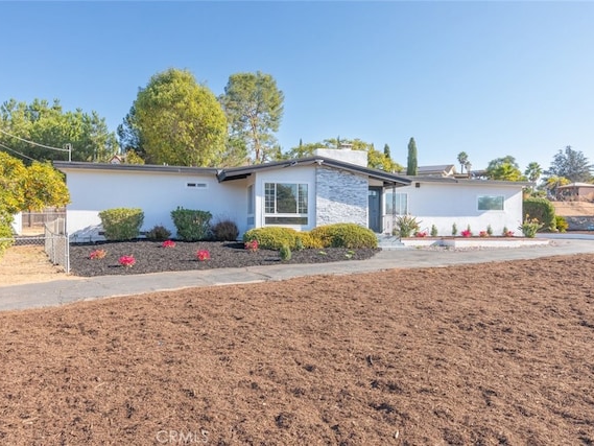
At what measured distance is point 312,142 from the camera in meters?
38.7

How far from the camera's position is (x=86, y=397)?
9.61 feet

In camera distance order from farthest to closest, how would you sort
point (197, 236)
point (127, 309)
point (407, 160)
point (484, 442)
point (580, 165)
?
point (580, 165) → point (407, 160) → point (197, 236) → point (127, 309) → point (484, 442)

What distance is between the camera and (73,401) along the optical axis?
9.40ft

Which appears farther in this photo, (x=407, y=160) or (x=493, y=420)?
(x=407, y=160)

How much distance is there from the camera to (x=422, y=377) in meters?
3.24

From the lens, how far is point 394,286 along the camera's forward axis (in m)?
6.98

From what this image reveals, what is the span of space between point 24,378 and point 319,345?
278 cm

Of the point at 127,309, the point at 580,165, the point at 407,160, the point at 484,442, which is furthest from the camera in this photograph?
the point at 580,165

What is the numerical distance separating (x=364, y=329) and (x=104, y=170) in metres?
14.4

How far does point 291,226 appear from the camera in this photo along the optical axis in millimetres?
14952

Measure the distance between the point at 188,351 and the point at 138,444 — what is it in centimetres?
156

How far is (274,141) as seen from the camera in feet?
129

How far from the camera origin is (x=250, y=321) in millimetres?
4931

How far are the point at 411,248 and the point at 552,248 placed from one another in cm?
583

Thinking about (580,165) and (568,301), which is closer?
(568,301)

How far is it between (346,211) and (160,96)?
18644 mm

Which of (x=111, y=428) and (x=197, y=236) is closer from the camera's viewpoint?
(x=111, y=428)

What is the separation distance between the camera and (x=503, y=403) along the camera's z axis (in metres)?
2.79

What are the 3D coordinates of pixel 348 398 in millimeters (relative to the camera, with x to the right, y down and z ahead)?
(399, 1371, 2905)

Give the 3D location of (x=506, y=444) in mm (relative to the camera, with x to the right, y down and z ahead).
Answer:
(1298, 1370, 2303)

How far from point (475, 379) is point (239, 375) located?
2051 mm

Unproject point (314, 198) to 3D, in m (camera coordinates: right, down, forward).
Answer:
(0.72, -0.99, 15.16)
